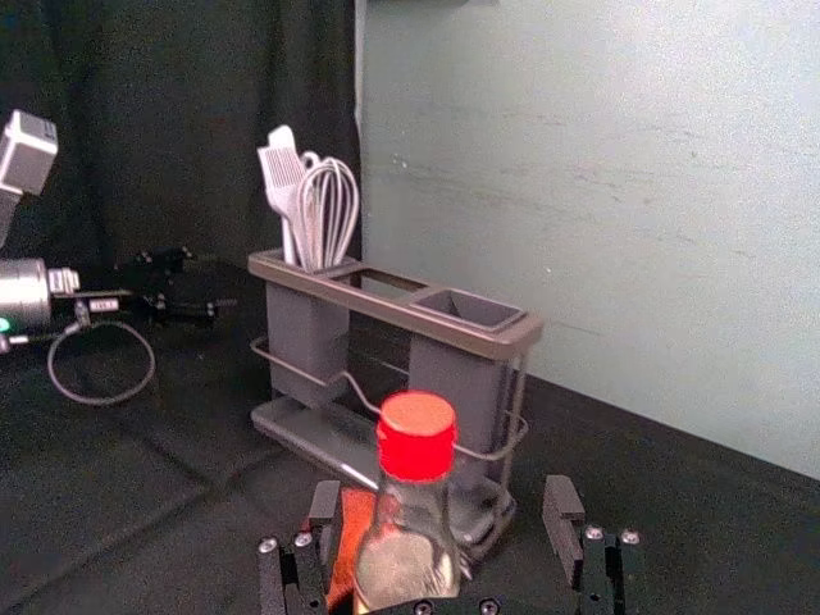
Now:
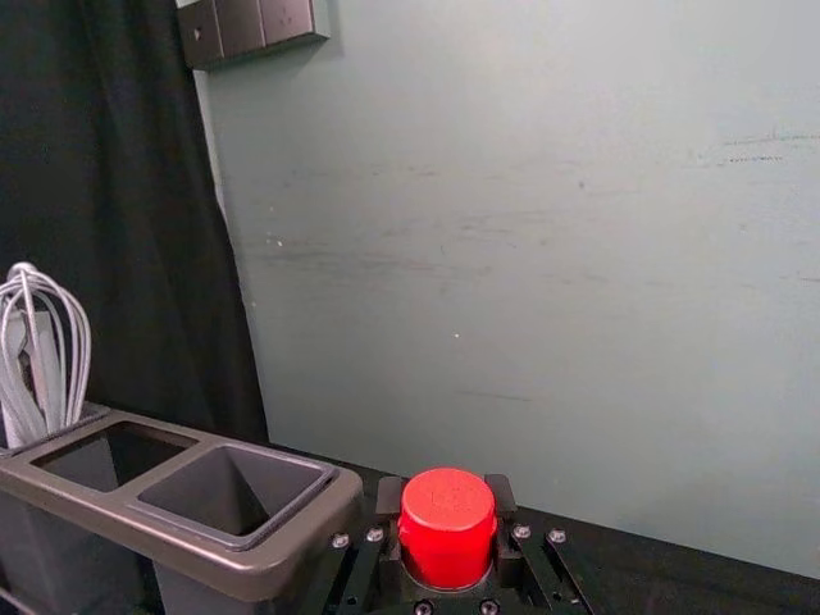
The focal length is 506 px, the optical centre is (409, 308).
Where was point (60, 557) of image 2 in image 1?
[321, 346]
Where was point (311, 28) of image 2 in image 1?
out of view
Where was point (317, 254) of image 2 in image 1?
[436, 180]
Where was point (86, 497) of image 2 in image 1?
[382, 300]
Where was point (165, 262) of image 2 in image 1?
hidden
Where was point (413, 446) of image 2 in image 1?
hidden
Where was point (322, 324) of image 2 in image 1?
[428, 242]
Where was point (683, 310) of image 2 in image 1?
[758, 279]
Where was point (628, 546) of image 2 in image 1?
[675, 434]
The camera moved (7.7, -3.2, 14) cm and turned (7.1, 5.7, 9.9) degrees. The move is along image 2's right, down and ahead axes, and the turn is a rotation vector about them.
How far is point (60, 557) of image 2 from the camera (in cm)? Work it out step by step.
Same point in image 1: (321, 346)
Lens distortion: small
With the camera's turn undone = (321, 346) rotated by (-7.1, -5.7, -9.9) degrees = (280, 431)
Disparity in x = 280 − 60 = 220 px
Pixels from centre = 280 − 409 = -129 px
Depth = (focal length × move right − pixels from centre × move ahead) ÷ disparity = (506 × 7.7 − (-129) × 14) ÷ 220 = (3896.2 − (-1806)) ÷ 220 = 5702.2 ÷ 220 = 25.9 cm
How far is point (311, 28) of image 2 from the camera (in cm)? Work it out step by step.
Same point in image 1: out of view, so can't triangulate
Estimated depth ≈ 68.4 cm
